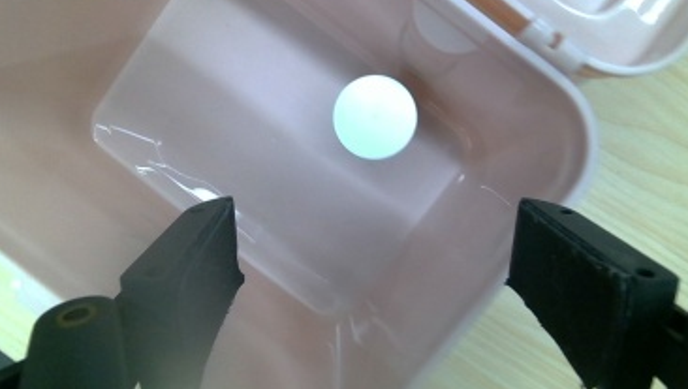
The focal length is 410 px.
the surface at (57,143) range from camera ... 222 millimetres.
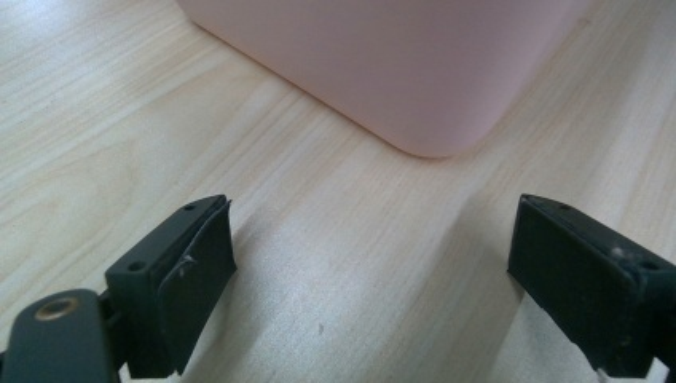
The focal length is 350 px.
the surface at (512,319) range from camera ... 112 millimetres.
